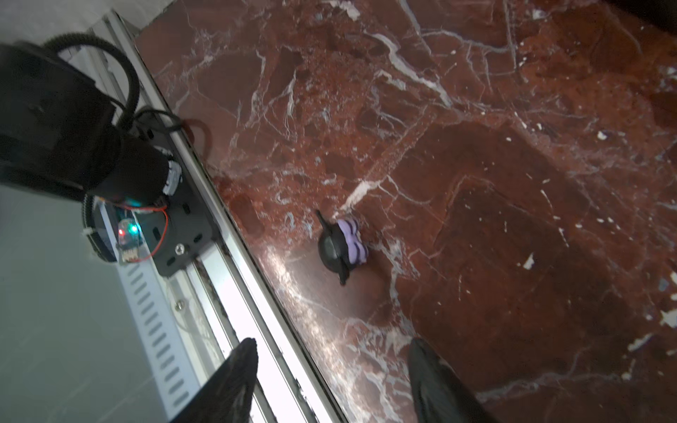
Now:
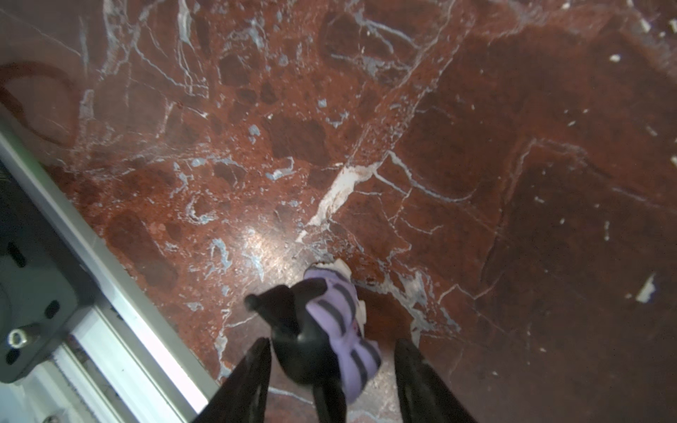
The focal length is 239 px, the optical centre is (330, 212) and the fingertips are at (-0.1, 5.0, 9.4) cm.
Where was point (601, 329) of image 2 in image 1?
[503, 282]
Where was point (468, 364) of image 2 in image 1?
[423, 296]
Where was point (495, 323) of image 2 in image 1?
[440, 273]
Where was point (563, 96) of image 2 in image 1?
[481, 155]
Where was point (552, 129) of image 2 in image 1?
[475, 171]
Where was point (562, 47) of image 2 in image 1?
[481, 132]
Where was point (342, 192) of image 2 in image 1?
[360, 193]
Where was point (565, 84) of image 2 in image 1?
[482, 149]
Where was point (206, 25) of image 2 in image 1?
[301, 108]
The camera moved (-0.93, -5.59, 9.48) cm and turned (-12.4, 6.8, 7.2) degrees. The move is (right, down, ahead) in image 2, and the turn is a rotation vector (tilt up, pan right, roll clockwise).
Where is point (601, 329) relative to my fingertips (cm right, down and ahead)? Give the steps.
In image 1: (503, 282)
Lens distortion: small
With the camera's turn undone = (503, 282) rotated by (12.4, -6.8, -7.2) degrees = (462, 207)
Disparity in x = 462 - 601 = -139 px
Pixels from centre = 462 - 330 = 132 px
Depth = (focal length × move right - pixels from centre × move ahead) / disparity = (239 × (-0.93) - 132 × 9.48) / (-139) = (-222.27 - 1251.36) / (-139) = -1473.63 / (-139) = 10.6 cm
Right of the camera ≈ 12.1 cm
Down from the camera ≈ 4.8 cm
From the fingertips = (right, down, depth) - fingertips = (12.1, 4.8, 10.6) - (-0.1, 5.0, 9.4) = (12.2, -0.2, 1.2) cm
Would closing now pinch that exact spot? no
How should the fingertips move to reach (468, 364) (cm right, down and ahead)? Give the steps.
In image 1: (423, 296)
Lens distortion: small
With the camera's turn undone = (423, 296) rotated by (12.4, -6.8, -7.2) degrees = (394, 230)
Disparity in y = 230 - 364 = -134 px
Pixels from centre = 230 - 212 = 18 px
Depth = (focal length × move down - pixels from centre × move ahead) / disparity = (239 × (-5.59) - 18 × 9.48) / (-134) = (-1336.01 - 170.64) / (-134) = -1506.65 / (-134) = 11.2 cm
Right of the camera ≈ 6.5 cm
Down from the camera ≈ 6.6 cm
From the fingertips = (right, down, depth) - fingertips = (6.5, 6.6, 11.2) - (-0.1, 5.0, 9.4) = (6.6, 1.6, 1.8) cm
Would closing now pinch that exact spot? no
